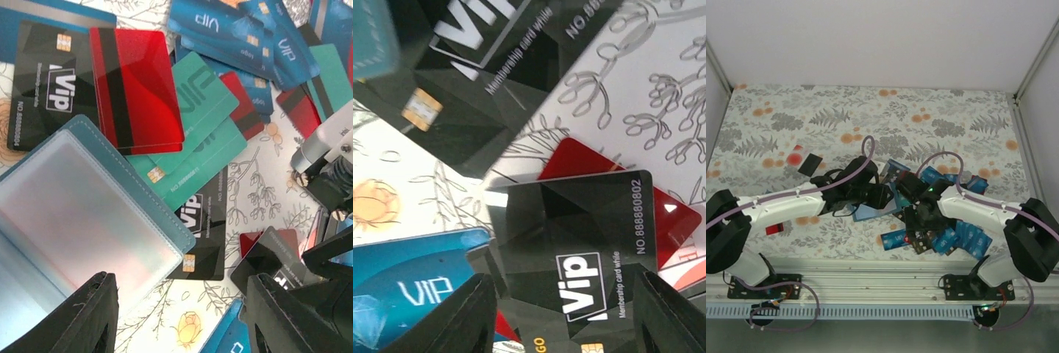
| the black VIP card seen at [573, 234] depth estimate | 11 centimetres |
